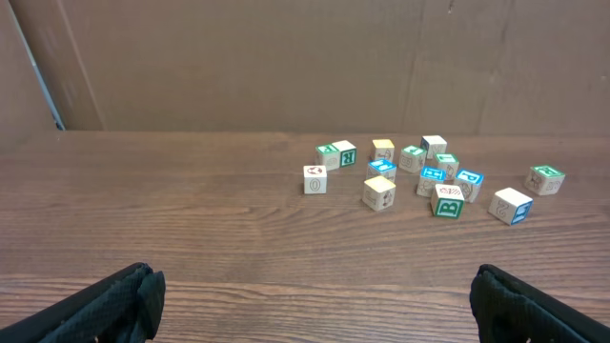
**Question:** In the camera view, is neither 'the gripper is right of the plain pale cube at [511, 203]' nor 'the plain pale cube at [511, 203] is left of the gripper' false?
**Answer:** no

**Question:** To stop the plain block at [412, 162] from being pushed sideways into the pale patterned cube at [315, 171], which side of the plain block at [412, 162] should a stopper go on, right or left, as the camera sees it?
**Answer:** left

**Question:** If the arm must stay on the far side of the plain pale cube at [511, 203] from the pale patterned cube at [315, 171], which side of the plain pale cube at [511, 203] should it be on, left or right?
**Answer:** right

